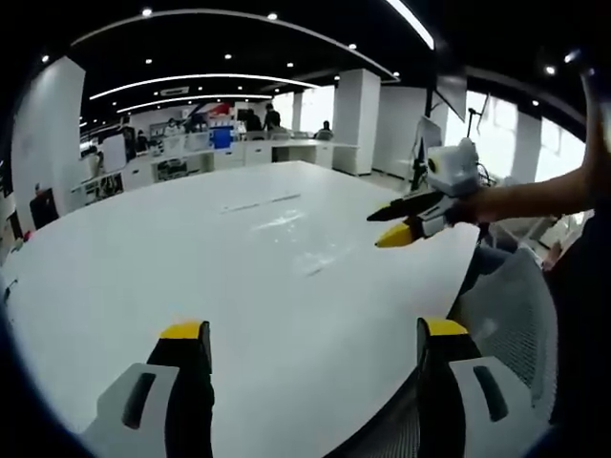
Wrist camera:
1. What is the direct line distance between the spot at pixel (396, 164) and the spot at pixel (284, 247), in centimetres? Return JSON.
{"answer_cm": 564.1}
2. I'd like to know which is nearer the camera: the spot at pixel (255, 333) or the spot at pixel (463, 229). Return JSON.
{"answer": "spot at pixel (255, 333)"}
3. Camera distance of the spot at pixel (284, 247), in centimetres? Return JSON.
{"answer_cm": 43.6}
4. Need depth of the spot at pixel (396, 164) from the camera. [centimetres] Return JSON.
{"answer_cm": 513.1}
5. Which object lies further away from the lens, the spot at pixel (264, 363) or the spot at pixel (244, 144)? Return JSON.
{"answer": "spot at pixel (244, 144)"}
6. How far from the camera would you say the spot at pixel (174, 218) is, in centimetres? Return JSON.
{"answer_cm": 52.3}
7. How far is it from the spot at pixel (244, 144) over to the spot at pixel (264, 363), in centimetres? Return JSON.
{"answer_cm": 308.6}
